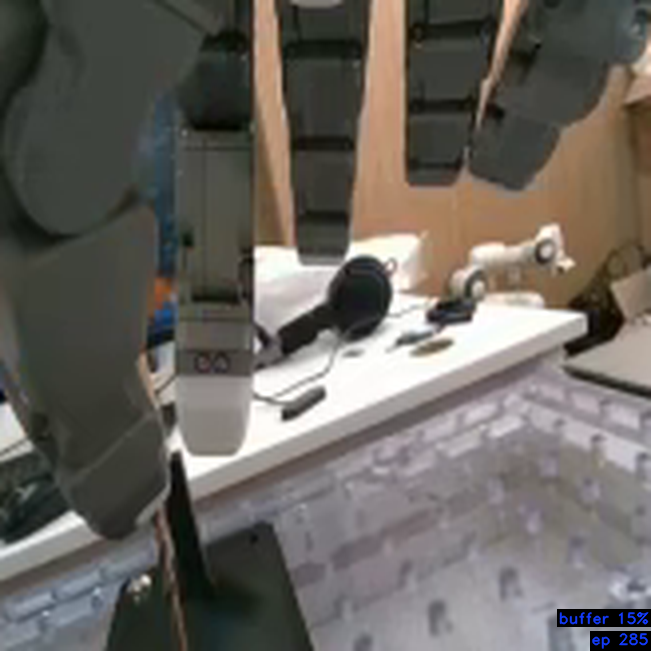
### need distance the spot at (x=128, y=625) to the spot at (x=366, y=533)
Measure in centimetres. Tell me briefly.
About 9.8cm apart.

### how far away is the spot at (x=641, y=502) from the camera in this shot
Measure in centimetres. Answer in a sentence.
It's 19.3cm away.

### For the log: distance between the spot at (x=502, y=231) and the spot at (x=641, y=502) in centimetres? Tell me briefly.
~271.9cm

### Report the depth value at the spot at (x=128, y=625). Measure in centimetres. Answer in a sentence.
The camera is 19.3cm from the spot at (x=128, y=625).

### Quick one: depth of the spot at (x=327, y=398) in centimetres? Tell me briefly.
About 66.8cm from the camera.

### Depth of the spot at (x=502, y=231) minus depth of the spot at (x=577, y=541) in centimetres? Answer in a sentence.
The spot at (x=502, y=231) is farther by 259.3cm.

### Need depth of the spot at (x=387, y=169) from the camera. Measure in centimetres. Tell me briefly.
Somewhere near 257.5cm.

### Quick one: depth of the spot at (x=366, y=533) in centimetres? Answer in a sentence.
The depth is 22.5cm.

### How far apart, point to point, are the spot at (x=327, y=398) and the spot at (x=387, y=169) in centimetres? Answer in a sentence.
It comes to 202.2cm.

